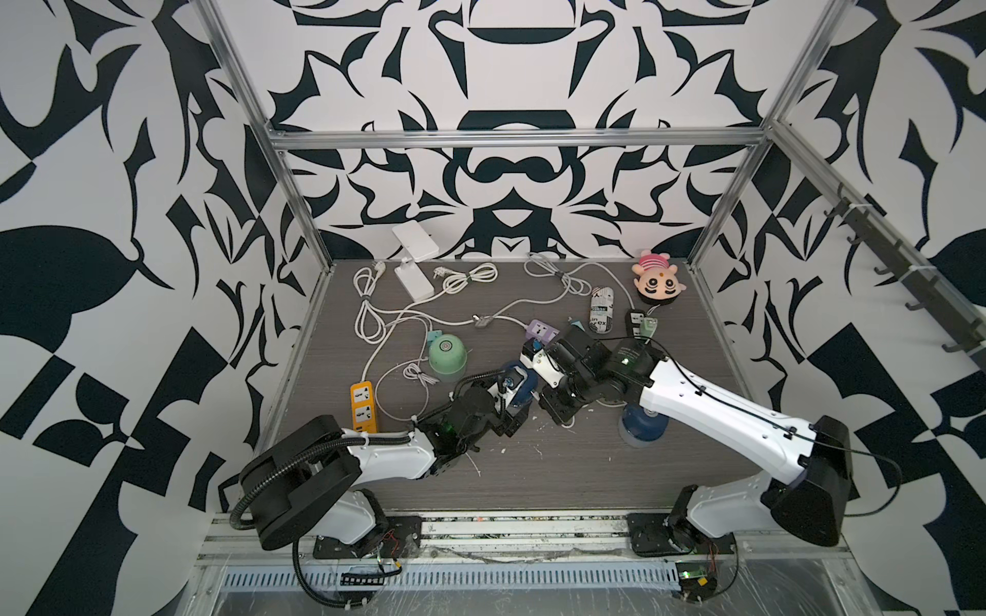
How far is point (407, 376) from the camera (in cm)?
96.4
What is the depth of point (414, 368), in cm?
96.6
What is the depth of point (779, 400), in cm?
91.1
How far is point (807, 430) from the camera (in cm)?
43.5
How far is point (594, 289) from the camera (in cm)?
112.2
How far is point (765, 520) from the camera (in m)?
0.501
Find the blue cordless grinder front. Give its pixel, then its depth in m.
(640, 426), 0.802 m
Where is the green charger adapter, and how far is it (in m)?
(647, 326), 0.981 m
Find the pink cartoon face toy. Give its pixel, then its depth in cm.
(656, 281), 106.5 cm
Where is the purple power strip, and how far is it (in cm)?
(534, 325), 104.4 cm
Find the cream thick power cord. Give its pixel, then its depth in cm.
(482, 321), 104.9 cm
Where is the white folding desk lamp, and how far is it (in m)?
(418, 247), 0.910 m
